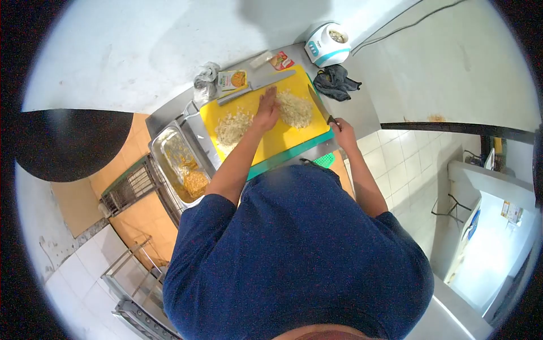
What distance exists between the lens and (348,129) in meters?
0.572

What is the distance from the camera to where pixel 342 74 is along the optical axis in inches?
24.64

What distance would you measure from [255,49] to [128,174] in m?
1.747

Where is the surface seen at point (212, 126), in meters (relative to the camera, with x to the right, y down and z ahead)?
(-0.264, -0.162, 0.613)

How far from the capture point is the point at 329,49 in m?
0.507

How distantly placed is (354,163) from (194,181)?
0.610 m

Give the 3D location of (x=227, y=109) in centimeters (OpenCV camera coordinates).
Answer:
(-20.3, -22.3, 60.0)

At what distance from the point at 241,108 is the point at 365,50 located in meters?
0.746

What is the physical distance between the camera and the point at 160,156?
23.95 inches

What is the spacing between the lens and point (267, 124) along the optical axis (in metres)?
0.557

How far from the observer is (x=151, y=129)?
1.918ft

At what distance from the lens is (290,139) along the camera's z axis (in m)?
0.662

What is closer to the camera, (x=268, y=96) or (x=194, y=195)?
(x=268, y=96)

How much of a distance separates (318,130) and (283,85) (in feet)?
0.728

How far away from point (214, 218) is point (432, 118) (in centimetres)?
98.7

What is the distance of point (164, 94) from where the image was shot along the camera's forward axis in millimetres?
509

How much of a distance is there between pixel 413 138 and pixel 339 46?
1.803 m

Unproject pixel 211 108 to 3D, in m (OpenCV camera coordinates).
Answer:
(-0.263, -0.228, 0.587)

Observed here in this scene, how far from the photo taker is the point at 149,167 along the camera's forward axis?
129.1 cm
